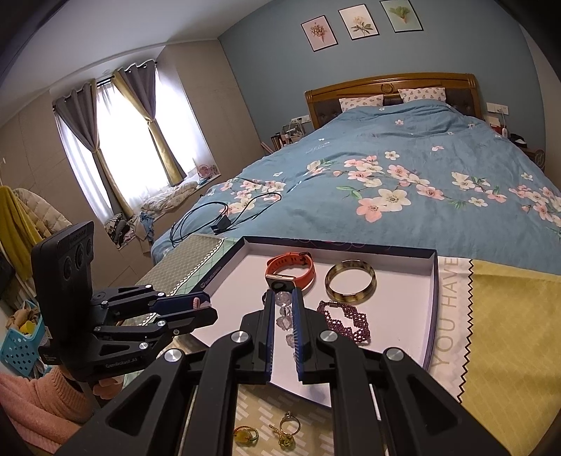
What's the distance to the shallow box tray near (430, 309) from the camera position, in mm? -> about 172 mm
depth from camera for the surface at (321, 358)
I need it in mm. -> about 71 mm
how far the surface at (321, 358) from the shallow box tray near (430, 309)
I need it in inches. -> about 6.7 in
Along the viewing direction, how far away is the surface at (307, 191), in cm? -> about 60.6 cm
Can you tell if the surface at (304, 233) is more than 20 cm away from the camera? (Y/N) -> Y
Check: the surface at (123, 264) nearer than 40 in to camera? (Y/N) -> N
